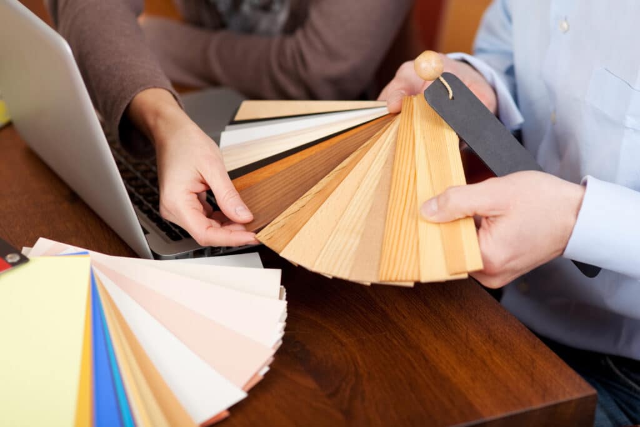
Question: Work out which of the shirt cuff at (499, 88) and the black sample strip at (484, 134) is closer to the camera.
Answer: It looks like the black sample strip is nearer.

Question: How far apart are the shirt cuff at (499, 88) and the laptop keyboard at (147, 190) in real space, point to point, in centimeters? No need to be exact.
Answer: roughly 44 cm

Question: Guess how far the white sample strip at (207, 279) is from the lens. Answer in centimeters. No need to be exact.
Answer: About 89 cm from the camera.

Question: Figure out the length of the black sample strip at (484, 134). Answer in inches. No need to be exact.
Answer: About 9 in, I think.

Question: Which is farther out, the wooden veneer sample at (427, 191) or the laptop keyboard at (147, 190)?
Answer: Looks like the laptop keyboard.

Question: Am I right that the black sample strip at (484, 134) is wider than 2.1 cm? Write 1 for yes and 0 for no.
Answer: 1

